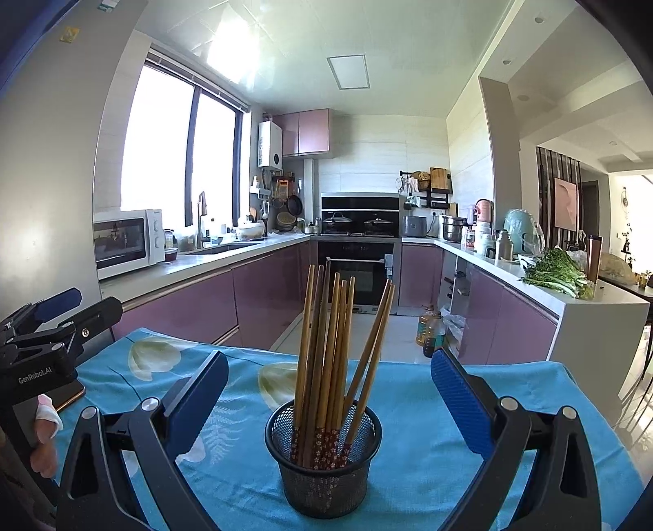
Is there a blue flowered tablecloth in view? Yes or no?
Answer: yes
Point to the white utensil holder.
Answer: not found
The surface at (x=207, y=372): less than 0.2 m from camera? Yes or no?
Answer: yes
